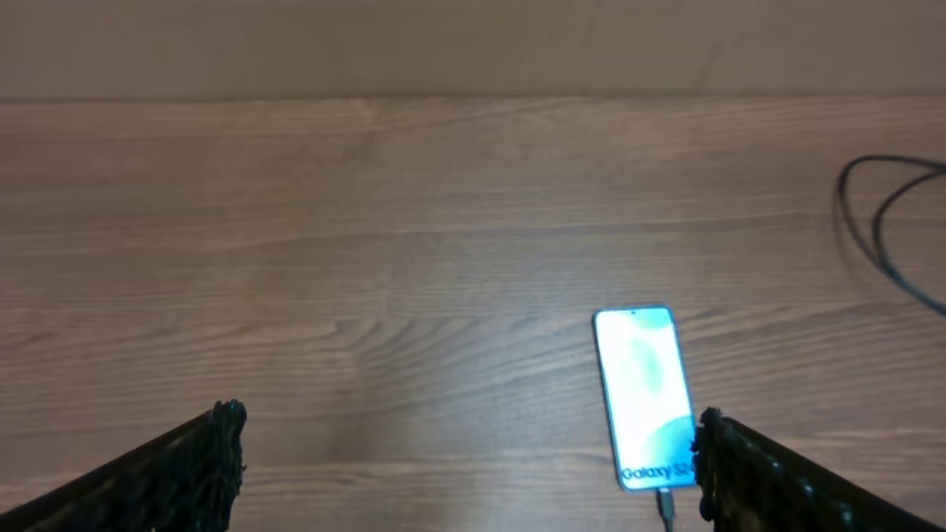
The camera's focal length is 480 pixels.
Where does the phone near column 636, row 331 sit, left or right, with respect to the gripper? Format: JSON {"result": "right"}
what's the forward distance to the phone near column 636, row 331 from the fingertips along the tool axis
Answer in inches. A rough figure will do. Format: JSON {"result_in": 12}
